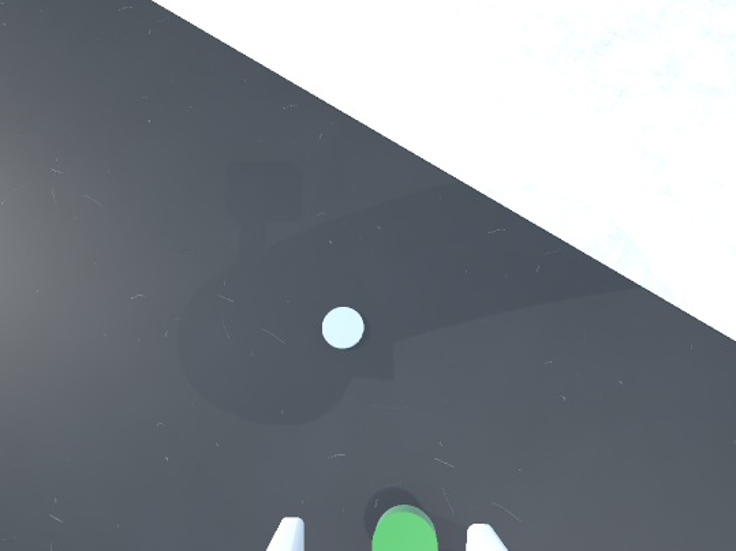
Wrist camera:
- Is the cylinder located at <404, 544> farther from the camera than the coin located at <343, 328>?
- No.
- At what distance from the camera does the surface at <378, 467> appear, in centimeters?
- It's roughly 28.4 cm from the lens.
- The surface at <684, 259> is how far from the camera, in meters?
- Roughly 1.100 m from the viewpoint.
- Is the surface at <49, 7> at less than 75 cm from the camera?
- Yes.
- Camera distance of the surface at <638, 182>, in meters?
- Its depth is about 1.155 m.
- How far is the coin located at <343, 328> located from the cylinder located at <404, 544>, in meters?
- roughly 0.120 m
